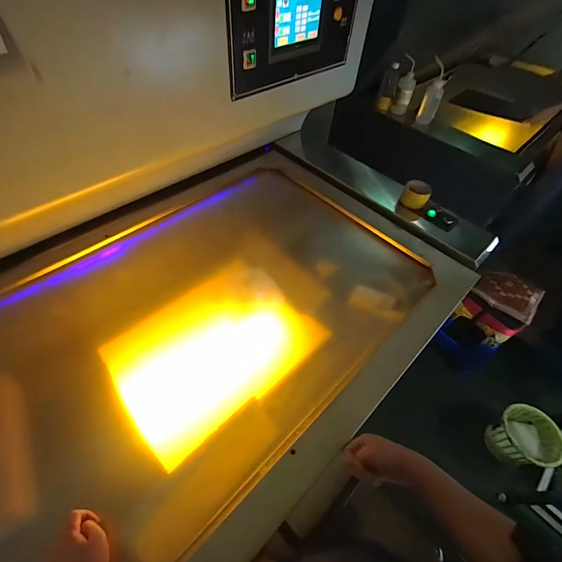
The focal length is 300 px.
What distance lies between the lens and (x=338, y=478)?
564 millimetres

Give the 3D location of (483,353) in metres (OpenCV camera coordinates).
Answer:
(1.189, 0.424, 1.777)

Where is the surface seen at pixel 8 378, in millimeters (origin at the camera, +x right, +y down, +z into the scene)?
(-793, 283, 879)

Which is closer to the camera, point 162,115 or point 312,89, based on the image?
point 162,115

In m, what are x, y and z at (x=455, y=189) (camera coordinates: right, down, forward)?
(0.756, -0.397, 1.314)

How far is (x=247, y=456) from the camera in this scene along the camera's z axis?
30.88 inches

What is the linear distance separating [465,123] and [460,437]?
179.4cm

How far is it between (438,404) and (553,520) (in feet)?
1.957

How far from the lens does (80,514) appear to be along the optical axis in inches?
19.28

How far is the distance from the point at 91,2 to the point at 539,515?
2258 millimetres

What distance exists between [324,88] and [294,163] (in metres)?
0.262

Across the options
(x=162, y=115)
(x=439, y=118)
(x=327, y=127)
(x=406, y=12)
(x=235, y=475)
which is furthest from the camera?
(x=327, y=127)

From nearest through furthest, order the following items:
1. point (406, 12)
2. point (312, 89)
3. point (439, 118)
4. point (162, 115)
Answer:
1. point (162, 115)
2. point (312, 89)
3. point (406, 12)
4. point (439, 118)

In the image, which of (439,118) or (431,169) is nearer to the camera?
(431,169)

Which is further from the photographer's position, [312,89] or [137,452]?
[312,89]

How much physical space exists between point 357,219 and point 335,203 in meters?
0.099

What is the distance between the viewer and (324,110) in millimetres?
1670

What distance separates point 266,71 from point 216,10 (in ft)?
0.566

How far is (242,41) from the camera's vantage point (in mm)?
656

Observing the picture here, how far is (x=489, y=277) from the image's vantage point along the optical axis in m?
1.567

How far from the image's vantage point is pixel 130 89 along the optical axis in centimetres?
60.3

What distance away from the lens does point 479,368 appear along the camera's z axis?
1691mm

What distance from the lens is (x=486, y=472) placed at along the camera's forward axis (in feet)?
4.839
